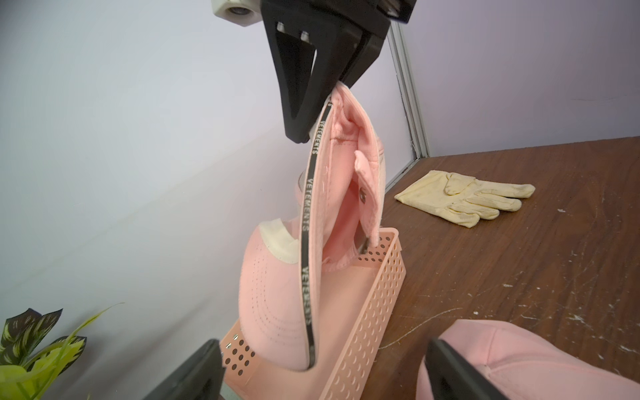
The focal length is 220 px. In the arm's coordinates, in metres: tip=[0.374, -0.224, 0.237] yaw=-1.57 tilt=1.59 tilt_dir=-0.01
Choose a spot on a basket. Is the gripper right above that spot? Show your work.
Basket: at (363, 325)
Going straight down, the gripper lands: below the image
Gap right in the image: about -0.015 m
Gap up in the image: about 0.127 m
Image right, in the arm's axes = (cos(yaw), sin(yaw)) = (cos(-1.57), sin(-1.57)) = (0.001, -1.000)
Image up, in the arm's axes = (-sin(yaw), cos(yaw)) = (1.000, 0.001)
Move = gap right * image right + gap up * image up = -0.015 * (0.001, -1.000) + 0.127 * (1.000, 0.001) = (0.127, 0.015) m
Target = tip + move = (0.374, -0.224) + (0.127, 0.015) = (0.501, -0.209) m
Distance to move = sqrt(0.127^2 + 0.015^2) = 0.128 m
Lined up (within 0.02 m)? 0.128 >= 0.02, so no
